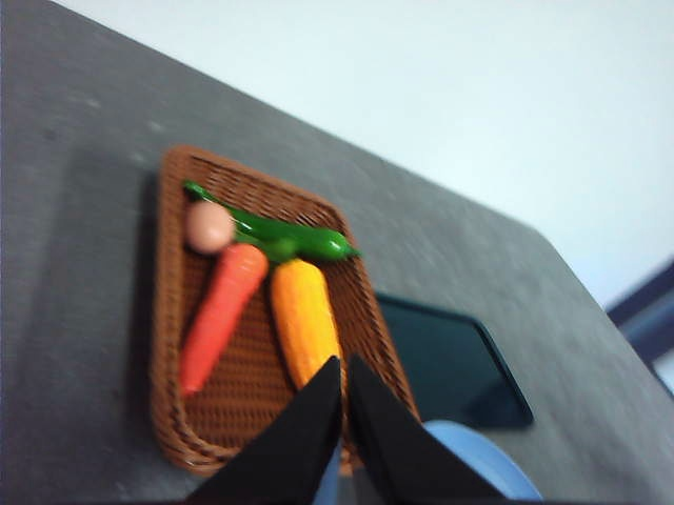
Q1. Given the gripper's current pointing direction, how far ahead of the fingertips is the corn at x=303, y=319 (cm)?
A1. 23.3 cm.

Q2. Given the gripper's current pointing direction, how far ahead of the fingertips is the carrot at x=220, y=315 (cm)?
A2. 20.7 cm.

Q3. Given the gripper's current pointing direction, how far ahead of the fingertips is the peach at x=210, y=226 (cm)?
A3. 27.9 cm.

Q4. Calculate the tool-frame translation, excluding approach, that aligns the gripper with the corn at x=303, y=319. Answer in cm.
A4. Left: 3.4 cm; down: 11.2 cm.

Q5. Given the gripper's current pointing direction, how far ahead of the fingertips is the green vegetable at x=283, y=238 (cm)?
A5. 32.1 cm.

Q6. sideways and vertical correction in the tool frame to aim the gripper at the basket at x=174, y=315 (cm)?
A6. Left: 10.7 cm; down: 6.9 cm.

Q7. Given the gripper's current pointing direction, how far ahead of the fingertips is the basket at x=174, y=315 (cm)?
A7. 15.9 cm.

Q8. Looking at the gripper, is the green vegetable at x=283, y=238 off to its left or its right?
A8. Left.

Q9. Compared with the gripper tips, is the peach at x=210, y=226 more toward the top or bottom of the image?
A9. Top.

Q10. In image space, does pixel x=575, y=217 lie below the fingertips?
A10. No.

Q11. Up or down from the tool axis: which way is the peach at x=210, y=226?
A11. Down.

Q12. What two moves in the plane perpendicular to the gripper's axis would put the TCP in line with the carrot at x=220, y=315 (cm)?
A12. Left: 9.2 cm; down: 9.4 cm.

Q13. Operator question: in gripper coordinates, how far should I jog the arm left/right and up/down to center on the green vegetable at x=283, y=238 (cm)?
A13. Left: 5.9 cm; down: 7.3 cm.

